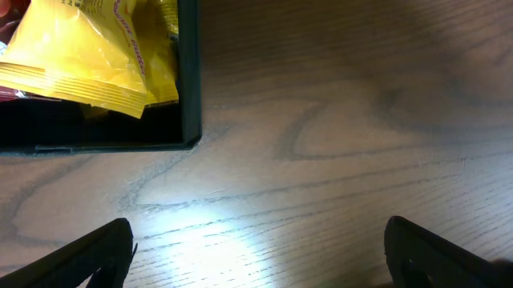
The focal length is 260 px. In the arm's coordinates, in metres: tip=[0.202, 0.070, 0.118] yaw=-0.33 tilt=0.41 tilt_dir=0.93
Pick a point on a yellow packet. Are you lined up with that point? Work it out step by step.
Yellow packet: at (72, 60)
Spot straight below the gripper: (235, 176)
Offset right in the picture ≈ -0.077 m
Offset up in the picture ≈ 0.070 m
Picture right, in the arm's axes = (cos(yaw), sin(yaw)) = (cos(-0.33), sin(-0.33)) = (0.946, -0.324)
Picture up, in the arm's axes = (-sin(yaw), cos(yaw)) = (0.324, 0.946)
Move = offset right × picture right + offset up × picture up = -0.077 × (0.946, -0.324) + 0.070 × (0.324, 0.946) = (-0.050, 0.091) m
New position = tip + move = (0.202, 0.070) + (-0.050, 0.091) = (0.152, 0.161) m
Distance to move = √((-0.050)² + 0.091²) = 0.104 m
Lined up (within 0.02 m)? 0.104 ≥ 0.02, so no
